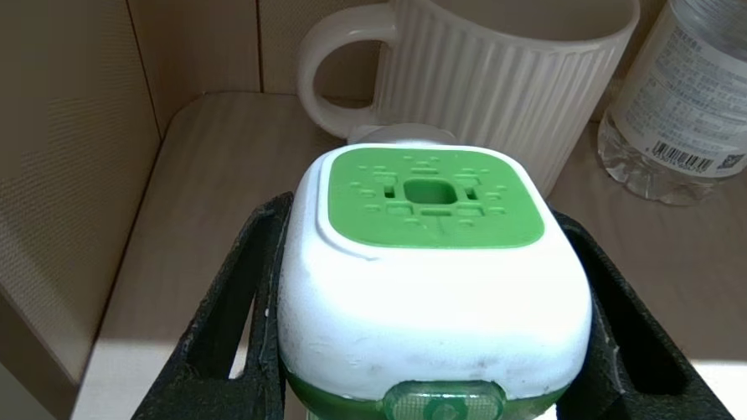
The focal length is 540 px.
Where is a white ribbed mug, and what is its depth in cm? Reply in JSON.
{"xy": [493, 67], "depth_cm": 19.3}
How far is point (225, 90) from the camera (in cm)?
30.4
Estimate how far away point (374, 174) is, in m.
0.095
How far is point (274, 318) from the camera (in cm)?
8.8
